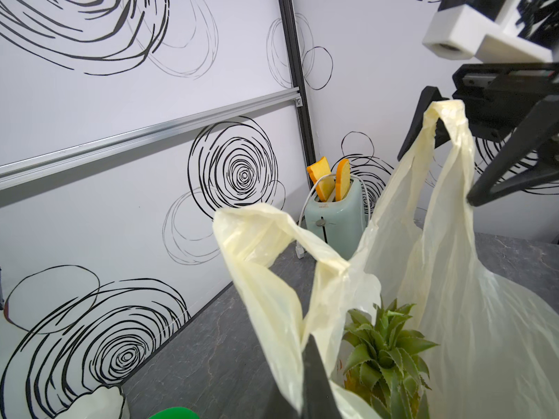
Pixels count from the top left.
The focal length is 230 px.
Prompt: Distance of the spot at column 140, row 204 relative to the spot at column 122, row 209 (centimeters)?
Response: 3.4 centimeters.

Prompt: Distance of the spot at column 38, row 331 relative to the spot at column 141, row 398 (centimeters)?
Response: 21.6 centimeters.

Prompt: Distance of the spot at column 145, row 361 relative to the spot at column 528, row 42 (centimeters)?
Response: 78.1 centimeters.

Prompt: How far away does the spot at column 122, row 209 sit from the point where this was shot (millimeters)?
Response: 524 millimeters.

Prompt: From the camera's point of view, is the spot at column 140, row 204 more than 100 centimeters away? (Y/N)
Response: N.

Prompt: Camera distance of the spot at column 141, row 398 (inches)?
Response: 18.6 inches.

